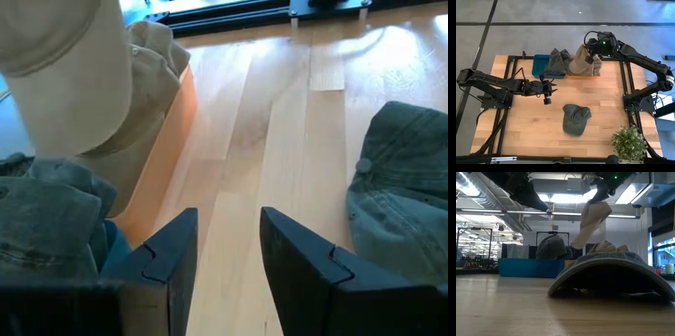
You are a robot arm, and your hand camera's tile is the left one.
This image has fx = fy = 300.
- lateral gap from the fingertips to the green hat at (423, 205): Right by 0.170 m
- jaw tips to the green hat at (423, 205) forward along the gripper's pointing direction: 0.123 m
